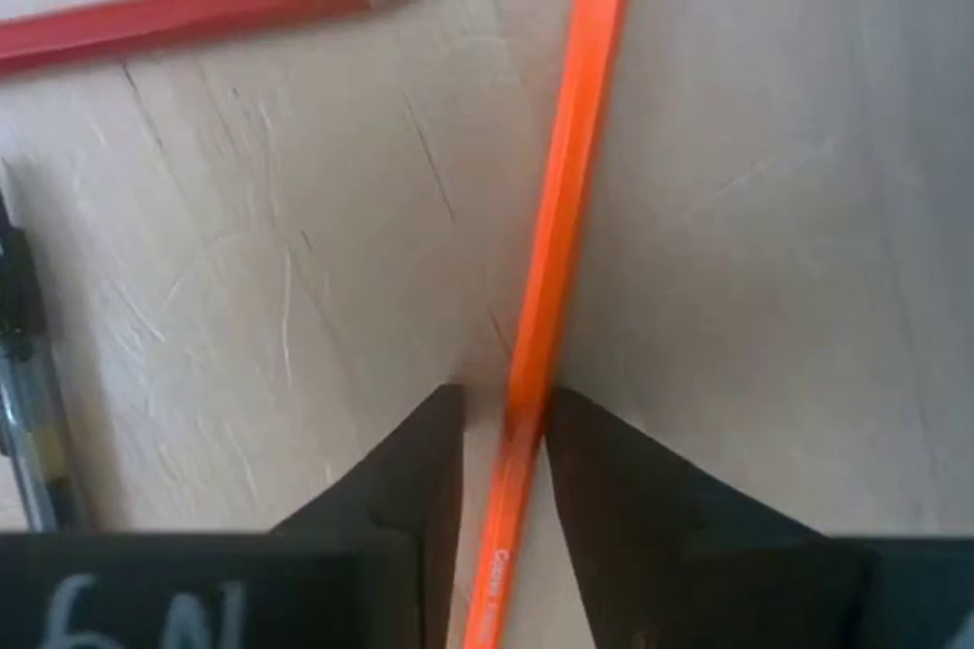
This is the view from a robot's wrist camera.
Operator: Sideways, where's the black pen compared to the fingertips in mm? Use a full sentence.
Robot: For the fingers to line up with the black pen, the hand should shift 88 mm to the left.
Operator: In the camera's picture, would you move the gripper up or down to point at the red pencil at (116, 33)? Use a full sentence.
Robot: In the camera picture, the vertical way to aim at the red pencil at (116, 33) is up.
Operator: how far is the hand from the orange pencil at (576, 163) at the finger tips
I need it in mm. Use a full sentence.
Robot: Measured from the fingertips, the orange pencil at (576, 163) is 47 mm away.
